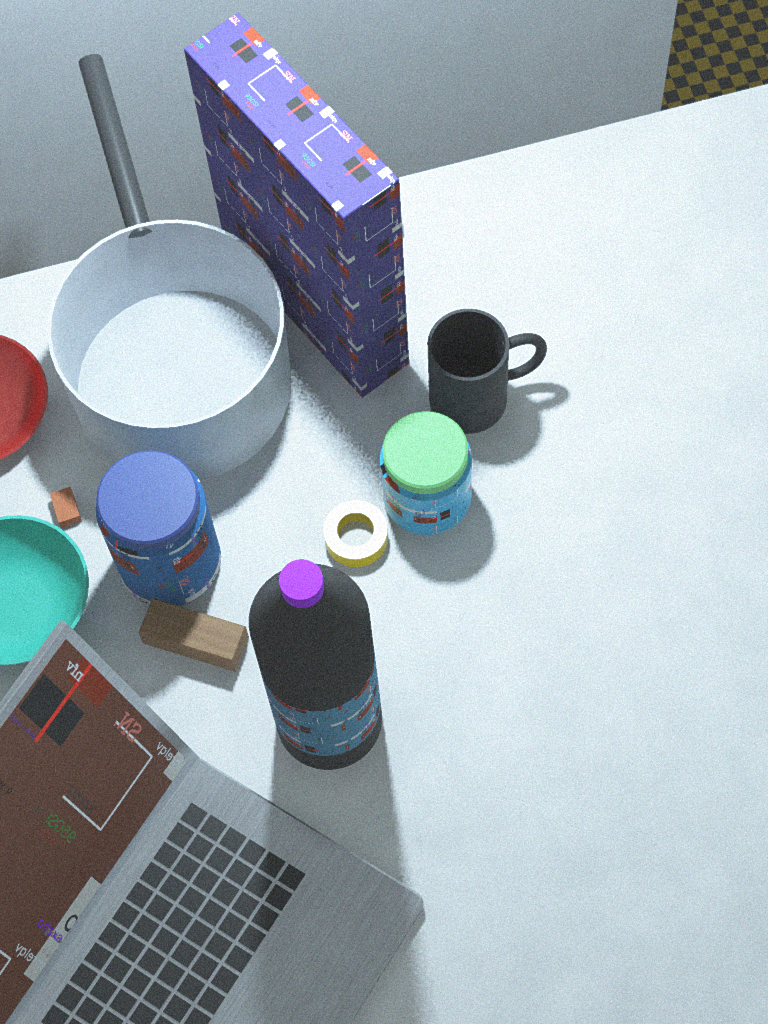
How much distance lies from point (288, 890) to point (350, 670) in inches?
9.42

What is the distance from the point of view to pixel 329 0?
6.670 ft

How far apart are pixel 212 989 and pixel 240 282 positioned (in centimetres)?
61.7

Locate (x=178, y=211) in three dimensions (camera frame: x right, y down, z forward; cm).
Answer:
(-23.8, -34.9, 230.0)

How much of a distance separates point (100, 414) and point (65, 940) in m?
0.42

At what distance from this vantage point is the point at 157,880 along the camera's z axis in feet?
5.18

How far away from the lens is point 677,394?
175.2 cm

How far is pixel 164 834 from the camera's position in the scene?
1596 mm

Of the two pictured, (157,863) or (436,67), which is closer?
(157,863)

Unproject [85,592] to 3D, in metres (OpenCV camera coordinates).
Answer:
(-0.248, 0.067, 1.649)

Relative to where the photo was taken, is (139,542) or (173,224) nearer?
(139,542)

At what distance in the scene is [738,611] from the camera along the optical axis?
1668 millimetres

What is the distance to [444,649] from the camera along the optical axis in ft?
5.46

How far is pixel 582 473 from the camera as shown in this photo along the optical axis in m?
1.72

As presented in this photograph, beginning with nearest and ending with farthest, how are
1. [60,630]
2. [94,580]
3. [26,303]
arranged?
[60,630], [94,580], [26,303]

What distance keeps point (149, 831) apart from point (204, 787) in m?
0.06

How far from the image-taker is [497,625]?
5.481 feet
